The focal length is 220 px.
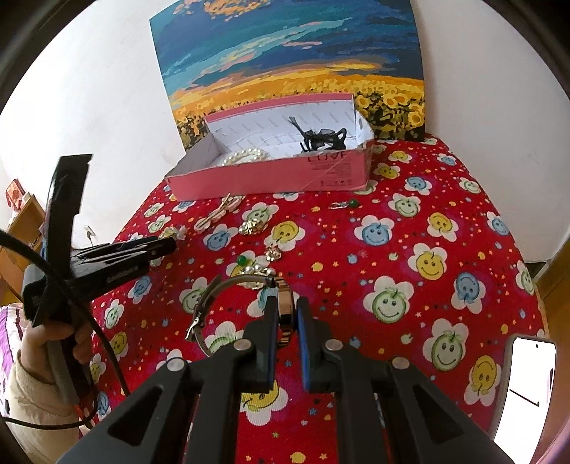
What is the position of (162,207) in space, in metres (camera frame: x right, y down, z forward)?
(-0.200, -0.064, 0.310)

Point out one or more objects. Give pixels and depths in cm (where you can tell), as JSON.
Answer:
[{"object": "box", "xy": [270, 175], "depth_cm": 23.7}, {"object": "wristwatch", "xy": [285, 306], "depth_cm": 11.0}, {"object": "sunflower painting", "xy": [292, 64], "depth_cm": 26.7}, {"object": "small green earring", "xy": [345, 204], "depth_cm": 22.1}, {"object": "phone", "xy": [527, 385]}]

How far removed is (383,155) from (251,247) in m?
0.235

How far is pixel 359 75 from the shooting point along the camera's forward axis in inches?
10.18

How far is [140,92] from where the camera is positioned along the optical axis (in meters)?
0.358

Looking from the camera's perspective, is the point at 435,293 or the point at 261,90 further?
the point at 261,90

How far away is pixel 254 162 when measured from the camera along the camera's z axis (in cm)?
22.5

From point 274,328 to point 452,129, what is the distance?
48.3 cm

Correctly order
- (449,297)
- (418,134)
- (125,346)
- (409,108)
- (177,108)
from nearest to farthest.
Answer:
1. (449,297)
2. (125,346)
3. (409,108)
4. (418,134)
5. (177,108)

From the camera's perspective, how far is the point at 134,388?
0.127 meters

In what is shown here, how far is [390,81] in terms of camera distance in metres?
0.250

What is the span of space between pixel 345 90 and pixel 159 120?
44.5cm

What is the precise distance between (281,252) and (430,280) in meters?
0.133

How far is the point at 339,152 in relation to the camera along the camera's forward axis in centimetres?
20.2

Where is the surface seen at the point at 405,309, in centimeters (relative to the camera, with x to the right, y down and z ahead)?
(8.7, 4.5, 13.6)

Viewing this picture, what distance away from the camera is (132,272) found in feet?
0.466

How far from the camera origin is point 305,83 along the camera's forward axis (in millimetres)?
289

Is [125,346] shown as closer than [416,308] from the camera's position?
No
